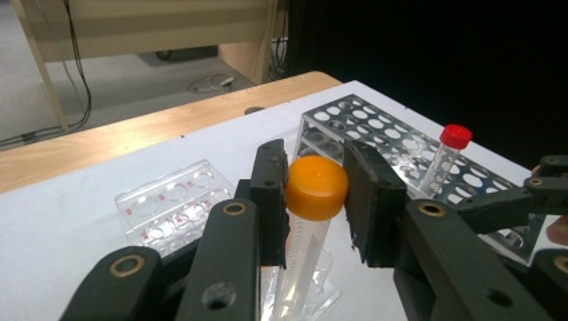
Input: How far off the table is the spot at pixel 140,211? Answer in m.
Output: 0.069
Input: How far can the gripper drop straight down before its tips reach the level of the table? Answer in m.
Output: 0.173
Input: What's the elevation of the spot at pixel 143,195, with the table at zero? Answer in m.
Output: 0.070
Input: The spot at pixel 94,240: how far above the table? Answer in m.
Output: 0.000
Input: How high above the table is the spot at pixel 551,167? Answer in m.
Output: 0.159
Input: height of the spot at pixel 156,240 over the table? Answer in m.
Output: 0.069
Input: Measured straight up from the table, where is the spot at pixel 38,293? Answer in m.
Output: 0.000
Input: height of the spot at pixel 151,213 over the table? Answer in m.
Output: 0.069
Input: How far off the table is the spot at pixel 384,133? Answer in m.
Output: 0.073
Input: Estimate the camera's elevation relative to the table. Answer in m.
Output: 0.244
